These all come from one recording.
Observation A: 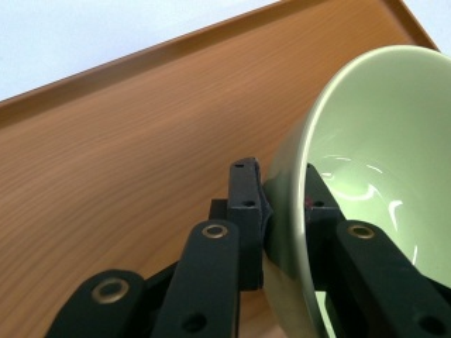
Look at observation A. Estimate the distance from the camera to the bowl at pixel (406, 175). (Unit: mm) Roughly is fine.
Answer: 146 millimetres.
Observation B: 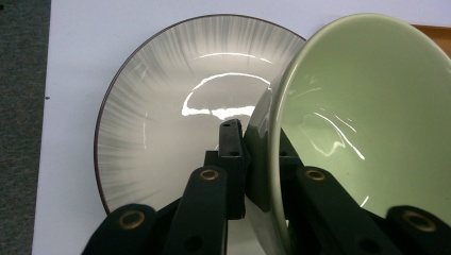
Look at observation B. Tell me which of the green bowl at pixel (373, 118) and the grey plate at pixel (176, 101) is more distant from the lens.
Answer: The grey plate.
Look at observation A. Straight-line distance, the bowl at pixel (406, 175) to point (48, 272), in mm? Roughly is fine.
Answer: 179 millimetres.
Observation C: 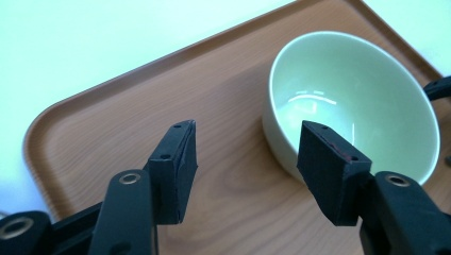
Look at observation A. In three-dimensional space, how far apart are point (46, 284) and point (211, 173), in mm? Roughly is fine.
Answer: 99 millimetres.
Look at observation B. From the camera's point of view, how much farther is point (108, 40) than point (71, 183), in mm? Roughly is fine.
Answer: 29 millimetres.
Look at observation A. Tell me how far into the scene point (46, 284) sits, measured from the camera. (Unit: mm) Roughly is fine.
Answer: 146 millimetres.
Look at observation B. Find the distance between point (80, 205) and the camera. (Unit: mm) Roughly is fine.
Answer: 137 millimetres.
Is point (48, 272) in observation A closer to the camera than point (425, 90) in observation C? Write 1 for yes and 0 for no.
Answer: 1
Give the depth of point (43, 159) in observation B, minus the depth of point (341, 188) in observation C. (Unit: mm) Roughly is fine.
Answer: 65 millimetres.
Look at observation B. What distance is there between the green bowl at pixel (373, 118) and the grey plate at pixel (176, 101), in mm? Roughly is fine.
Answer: 124 millimetres.
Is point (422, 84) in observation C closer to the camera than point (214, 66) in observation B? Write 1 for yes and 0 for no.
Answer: 0
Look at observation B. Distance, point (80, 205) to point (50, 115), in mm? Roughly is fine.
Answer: 61 millimetres.
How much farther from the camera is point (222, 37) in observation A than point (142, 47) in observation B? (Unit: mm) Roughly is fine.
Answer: 72 millimetres.
